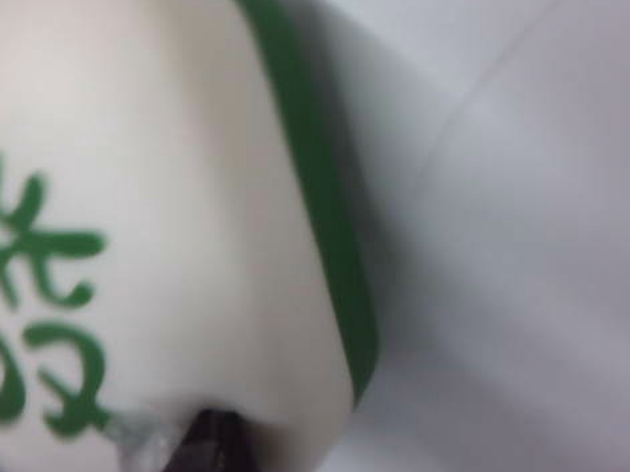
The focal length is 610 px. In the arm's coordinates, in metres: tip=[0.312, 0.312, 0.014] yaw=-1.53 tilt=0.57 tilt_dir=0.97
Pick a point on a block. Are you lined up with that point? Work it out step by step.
Block: pixel (121, 190)
Going straight down, the gripper lands at: (352, 295)
Gap right in the picture ≈ -0.017 m
Gap up in the picture ≈ 0.036 m
Picture right, in the arm's axes = (cos(yaw), sin(yaw)) = (cos(-1.53), sin(-1.53)) = (0.041, -0.999)
Picture up, in the arm's axes = (-sin(yaw), cos(yaw)) = (0.999, 0.041)
Move = gap right × picture right + gap up × picture up = -0.017 × (0.041, -0.999) + 0.036 × (0.999, 0.041) = (0.035, 0.018) m
Target = tip + move = (0.312, 0.312) + (0.035, 0.018) = (0.347, 0.330) m
Distance to move = √(0.035² + 0.018²) = 0.039 m
Lined up (within 0.02 m)? 0.039 ≥ 0.02, so no
